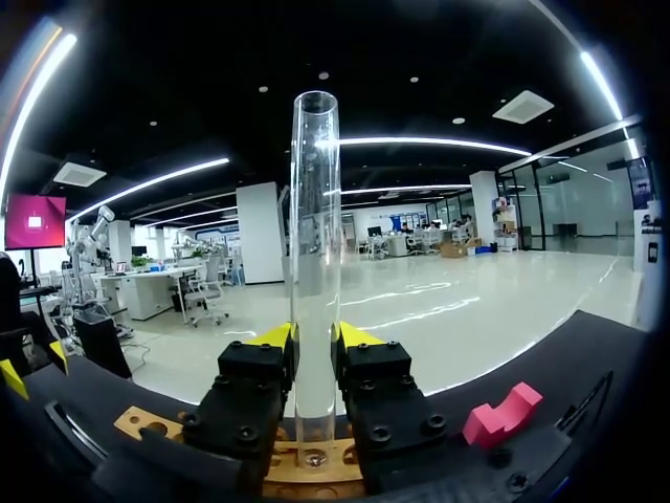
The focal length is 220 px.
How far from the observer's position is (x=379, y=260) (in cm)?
580.9

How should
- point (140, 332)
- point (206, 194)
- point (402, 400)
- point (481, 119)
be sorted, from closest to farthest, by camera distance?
point (402, 400)
point (140, 332)
point (481, 119)
point (206, 194)

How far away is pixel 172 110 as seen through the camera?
6.175 feet

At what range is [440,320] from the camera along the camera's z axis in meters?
2.018

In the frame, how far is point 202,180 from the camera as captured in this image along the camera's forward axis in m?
4.386

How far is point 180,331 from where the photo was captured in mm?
2228

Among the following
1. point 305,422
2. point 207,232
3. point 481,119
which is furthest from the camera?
point 207,232

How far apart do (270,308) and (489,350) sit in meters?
2.883

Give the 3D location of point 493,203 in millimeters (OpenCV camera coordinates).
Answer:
(4639, -1080, 4563)

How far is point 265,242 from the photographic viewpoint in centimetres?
485.2

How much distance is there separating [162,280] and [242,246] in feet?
6.905

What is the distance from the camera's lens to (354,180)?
519.2 centimetres

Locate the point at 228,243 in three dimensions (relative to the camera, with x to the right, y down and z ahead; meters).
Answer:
(-2.336, -0.007, 5.267)

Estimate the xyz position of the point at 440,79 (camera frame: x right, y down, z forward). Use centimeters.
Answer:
(161.0, -223.3, 204.4)

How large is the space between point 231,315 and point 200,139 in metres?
2.662

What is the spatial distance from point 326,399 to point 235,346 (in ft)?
0.170

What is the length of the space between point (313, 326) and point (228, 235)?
18.915 feet

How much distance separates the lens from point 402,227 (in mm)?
5560

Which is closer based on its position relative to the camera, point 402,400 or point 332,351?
point 402,400

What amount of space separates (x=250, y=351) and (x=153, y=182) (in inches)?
188.19

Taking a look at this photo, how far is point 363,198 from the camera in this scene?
17.735 feet

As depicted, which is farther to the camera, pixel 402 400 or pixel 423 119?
pixel 423 119

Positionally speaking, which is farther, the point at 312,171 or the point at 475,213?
the point at 475,213
